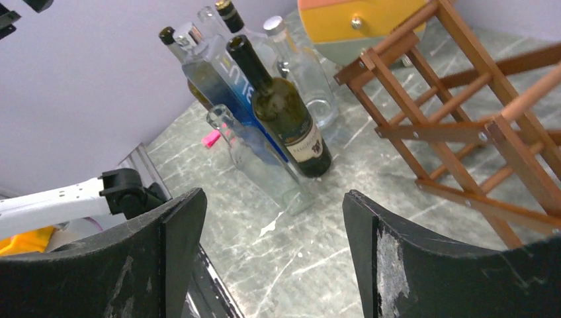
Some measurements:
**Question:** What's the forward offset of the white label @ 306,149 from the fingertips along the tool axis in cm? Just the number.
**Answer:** 23.4

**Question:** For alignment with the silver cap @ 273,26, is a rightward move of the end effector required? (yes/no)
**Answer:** no

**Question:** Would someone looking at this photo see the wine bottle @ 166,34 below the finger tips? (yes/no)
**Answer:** no

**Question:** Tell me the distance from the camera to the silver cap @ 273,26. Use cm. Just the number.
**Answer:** 44.8

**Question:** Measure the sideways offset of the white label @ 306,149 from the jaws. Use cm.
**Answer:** right 3.9

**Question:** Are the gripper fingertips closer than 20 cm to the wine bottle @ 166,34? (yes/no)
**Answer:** no

